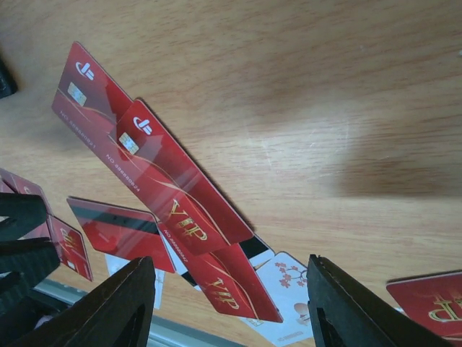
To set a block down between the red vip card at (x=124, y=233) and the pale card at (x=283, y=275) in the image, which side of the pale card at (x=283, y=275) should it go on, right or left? Left
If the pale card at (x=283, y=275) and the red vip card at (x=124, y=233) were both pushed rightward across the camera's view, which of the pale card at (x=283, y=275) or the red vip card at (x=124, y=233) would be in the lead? The pale card
